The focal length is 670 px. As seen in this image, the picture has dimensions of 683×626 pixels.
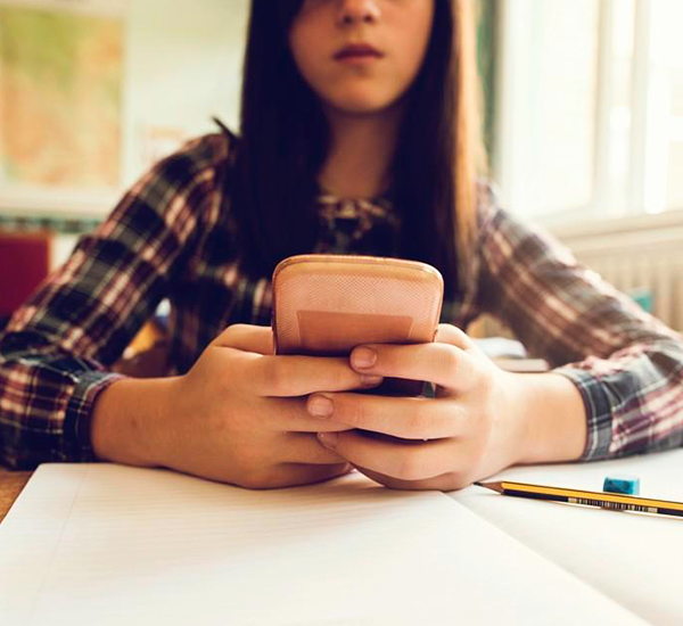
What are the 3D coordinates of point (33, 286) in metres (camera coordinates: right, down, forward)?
(-1.20, -0.10, 2.62)

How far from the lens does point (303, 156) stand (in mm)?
830

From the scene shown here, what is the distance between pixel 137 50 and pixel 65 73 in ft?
1.03

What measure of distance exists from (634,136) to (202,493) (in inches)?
62.4

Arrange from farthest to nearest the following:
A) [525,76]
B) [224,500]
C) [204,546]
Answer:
[525,76] > [224,500] > [204,546]

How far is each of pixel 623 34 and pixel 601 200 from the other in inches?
17.4

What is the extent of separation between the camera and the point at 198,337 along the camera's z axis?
2.57ft

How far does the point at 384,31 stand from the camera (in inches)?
29.5

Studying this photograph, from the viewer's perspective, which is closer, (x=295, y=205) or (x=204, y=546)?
(x=204, y=546)

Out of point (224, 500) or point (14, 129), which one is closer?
point (224, 500)

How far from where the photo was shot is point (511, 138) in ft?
7.68

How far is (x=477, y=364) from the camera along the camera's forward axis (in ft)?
1.39

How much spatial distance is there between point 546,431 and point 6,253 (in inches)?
101

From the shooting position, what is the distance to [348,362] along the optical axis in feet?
1.25

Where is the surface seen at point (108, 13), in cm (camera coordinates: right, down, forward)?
(-98, -126, 283)

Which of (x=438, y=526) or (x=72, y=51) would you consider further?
(x=72, y=51)

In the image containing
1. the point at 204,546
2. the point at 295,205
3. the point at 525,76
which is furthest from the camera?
the point at 525,76

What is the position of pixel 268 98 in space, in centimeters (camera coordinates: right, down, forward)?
(-9, -26, 83)

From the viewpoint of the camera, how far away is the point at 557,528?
0.35 m

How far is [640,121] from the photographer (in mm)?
1647

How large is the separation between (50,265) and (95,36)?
98 centimetres

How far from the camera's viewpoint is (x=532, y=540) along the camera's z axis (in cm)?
34

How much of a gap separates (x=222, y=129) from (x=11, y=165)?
2.27 meters
